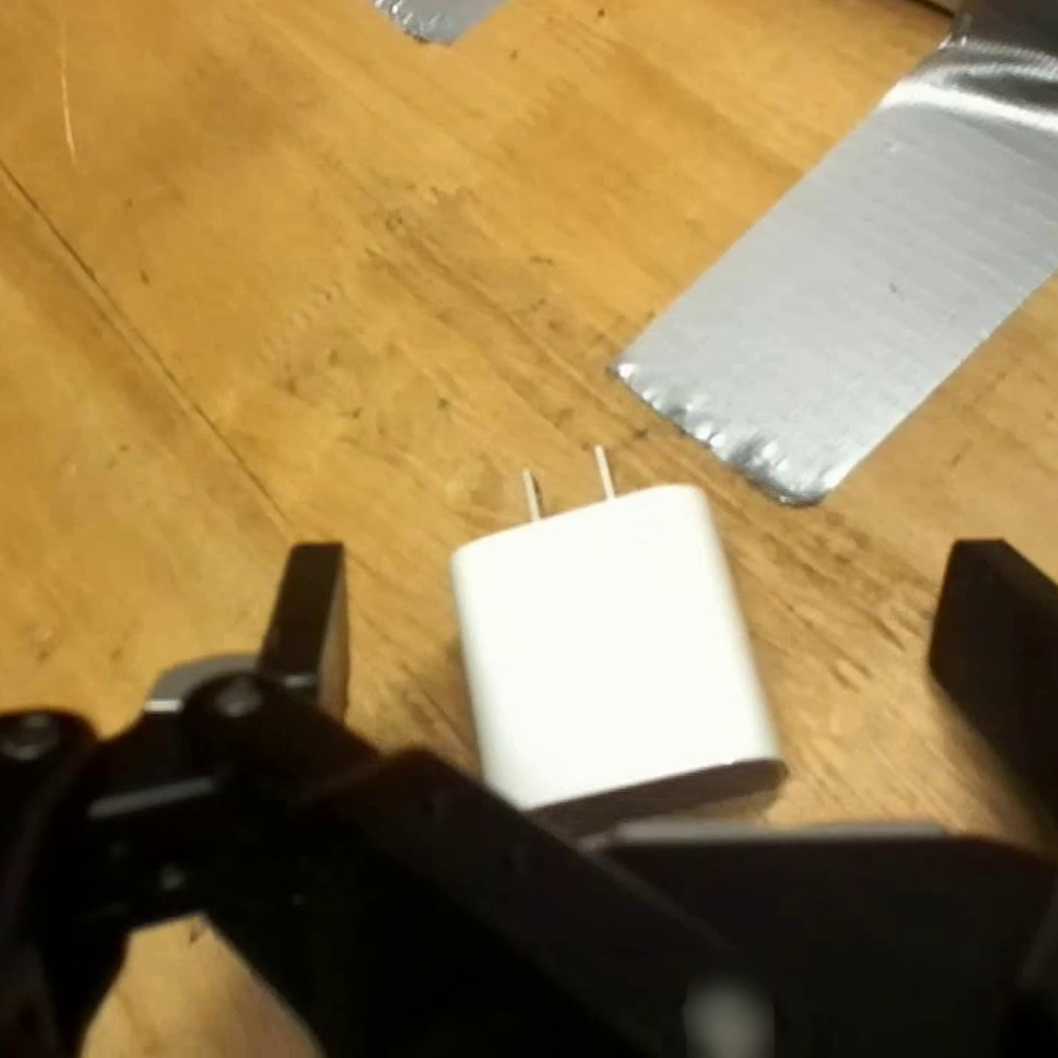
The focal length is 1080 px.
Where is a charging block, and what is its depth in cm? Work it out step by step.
Pixel: (620, 707)
Edges: (472, 701), (745, 633)
Apparent span = √((745 − 472)² + (701 − 633)²) = 281 px
Real span ≈ 4.2 cm
Depth = focal length × real span ÷ apparent span = 1080 × 4.2 ÷ 281 = 16.1 cm
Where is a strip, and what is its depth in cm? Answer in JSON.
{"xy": [1019, 137], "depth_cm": 19.8}
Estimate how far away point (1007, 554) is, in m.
0.150
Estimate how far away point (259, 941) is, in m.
0.112
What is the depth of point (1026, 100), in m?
0.199
